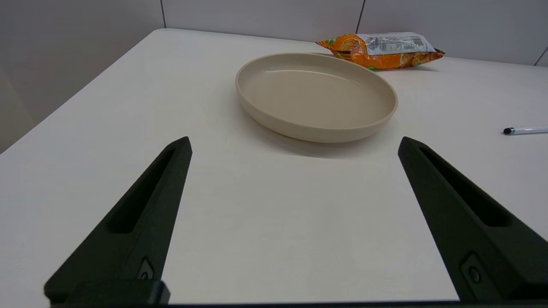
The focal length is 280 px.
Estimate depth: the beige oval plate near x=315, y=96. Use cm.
Approximately 38.7cm
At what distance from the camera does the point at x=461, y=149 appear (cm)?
Approximately 33.4cm
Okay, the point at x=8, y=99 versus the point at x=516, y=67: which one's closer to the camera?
The point at x=516, y=67
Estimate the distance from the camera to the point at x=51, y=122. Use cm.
Approximately 30.4cm
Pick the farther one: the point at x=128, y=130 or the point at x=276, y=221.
The point at x=128, y=130
